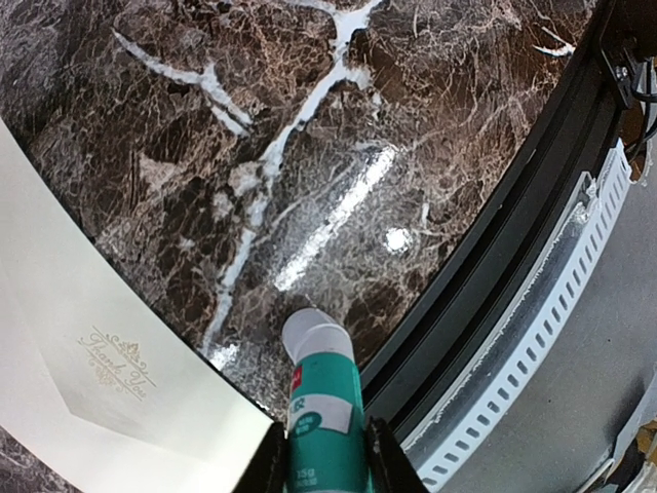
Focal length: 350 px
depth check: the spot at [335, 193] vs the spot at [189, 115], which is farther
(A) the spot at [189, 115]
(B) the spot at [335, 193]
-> (B)
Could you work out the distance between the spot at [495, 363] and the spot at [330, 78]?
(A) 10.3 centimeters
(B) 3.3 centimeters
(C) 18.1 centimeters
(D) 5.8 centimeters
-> (C)
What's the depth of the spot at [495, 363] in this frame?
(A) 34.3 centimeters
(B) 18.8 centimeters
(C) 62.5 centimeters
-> (B)
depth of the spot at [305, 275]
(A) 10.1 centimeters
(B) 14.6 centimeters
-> (B)
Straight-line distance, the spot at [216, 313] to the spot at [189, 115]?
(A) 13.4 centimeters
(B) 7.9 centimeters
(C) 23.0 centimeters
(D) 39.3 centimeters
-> (B)
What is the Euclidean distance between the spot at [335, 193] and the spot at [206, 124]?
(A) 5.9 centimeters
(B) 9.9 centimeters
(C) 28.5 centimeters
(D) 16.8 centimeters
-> (A)
